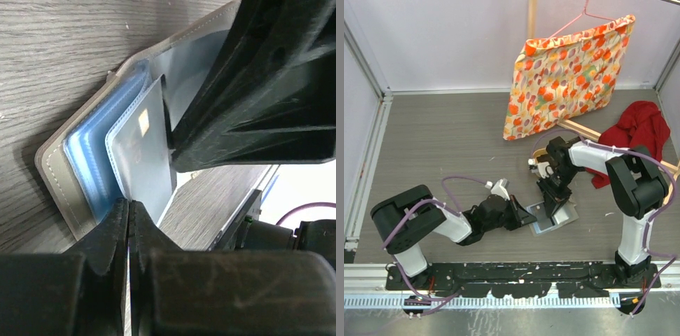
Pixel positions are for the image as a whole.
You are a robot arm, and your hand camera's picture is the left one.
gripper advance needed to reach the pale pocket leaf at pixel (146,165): 2 centimetres
